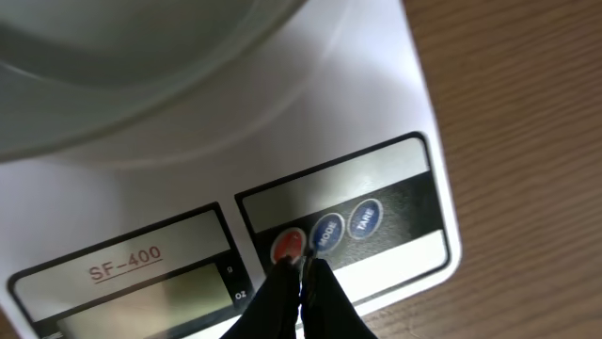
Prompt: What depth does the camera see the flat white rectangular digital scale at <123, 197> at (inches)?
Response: 4 inches.

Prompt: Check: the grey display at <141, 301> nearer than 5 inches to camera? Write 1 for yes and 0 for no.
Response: 1

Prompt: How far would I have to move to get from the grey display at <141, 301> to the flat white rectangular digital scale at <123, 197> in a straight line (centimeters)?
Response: 4 centimeters.

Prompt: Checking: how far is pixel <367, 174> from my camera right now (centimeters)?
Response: 11 centimeters.

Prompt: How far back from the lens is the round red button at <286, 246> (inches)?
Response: 4 inches.

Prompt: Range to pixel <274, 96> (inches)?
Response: 4 inches.

